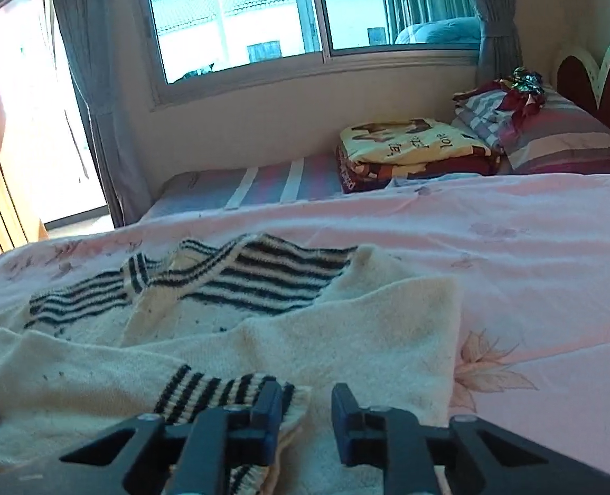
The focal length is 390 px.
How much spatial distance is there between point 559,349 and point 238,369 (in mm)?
199

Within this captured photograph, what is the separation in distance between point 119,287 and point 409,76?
179.7 cm

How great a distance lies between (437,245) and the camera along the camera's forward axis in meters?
0.34

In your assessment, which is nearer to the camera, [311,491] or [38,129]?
[311,491]

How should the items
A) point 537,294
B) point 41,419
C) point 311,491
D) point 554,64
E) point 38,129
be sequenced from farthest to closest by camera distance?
point 38,129, point 554,64, point 537,294, point 41,419, point 311,491

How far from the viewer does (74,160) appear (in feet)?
9.79

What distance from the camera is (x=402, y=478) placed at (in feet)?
0.20

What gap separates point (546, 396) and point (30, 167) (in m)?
3.14

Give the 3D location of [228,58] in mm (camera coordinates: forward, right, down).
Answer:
(1932, -406, -1036)

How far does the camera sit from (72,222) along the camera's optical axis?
2848 mm

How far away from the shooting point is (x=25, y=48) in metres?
2.48

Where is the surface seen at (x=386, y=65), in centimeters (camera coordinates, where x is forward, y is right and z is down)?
(174.5, 38.9, -89.6)

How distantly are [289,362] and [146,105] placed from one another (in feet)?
6.55

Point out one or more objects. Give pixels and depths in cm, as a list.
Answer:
- sweater [296,331]: 24.1 cm
- striped cuff [211,389]: 20.3 cm

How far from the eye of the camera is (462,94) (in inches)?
62.17

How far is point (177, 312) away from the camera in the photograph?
0.29 m

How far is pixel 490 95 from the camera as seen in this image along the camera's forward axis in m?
1.38

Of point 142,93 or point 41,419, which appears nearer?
point 41,419
